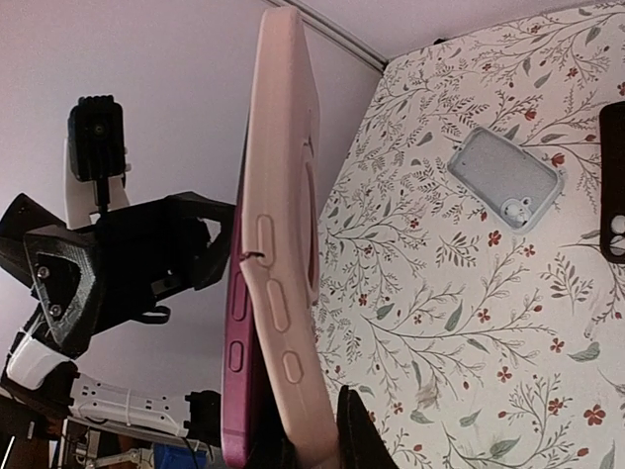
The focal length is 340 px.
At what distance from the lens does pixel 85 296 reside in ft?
0.393

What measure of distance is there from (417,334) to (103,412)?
1.537ft

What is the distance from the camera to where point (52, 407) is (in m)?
0.355

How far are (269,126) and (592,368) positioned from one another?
0.276 meters

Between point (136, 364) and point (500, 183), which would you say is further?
point (136, 364)

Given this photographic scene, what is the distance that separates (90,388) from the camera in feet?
1.352

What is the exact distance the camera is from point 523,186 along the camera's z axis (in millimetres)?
292

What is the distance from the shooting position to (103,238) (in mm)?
180

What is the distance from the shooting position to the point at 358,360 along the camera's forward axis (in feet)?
1.375

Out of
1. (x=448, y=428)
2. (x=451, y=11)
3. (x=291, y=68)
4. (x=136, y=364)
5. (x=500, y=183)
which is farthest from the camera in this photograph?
(x=136, y=364)

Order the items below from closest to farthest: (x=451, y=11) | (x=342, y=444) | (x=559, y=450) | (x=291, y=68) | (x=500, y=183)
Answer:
(x=342, y=444) → (x=291, y=68) → (x=559, y=450) → (x=500, y=183) → (x=451, y=11)

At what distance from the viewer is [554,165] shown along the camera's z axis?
26.8cm

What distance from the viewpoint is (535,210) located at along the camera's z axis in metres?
0.273

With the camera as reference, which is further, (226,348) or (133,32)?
(133,32)

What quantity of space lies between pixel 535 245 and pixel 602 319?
0.097 m

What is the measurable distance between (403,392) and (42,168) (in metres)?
0.697

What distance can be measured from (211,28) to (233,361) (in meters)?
0.682

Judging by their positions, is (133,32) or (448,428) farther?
(133,32)

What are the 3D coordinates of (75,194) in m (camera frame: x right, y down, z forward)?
(-0.157, -0.026, 0.184)

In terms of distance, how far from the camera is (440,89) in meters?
0.465

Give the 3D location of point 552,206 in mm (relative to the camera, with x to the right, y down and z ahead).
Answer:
(224, -26, 260)

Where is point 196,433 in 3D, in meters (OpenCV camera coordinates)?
(-0.182, 0.311, 0.443)

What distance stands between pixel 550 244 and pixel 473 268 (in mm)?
89
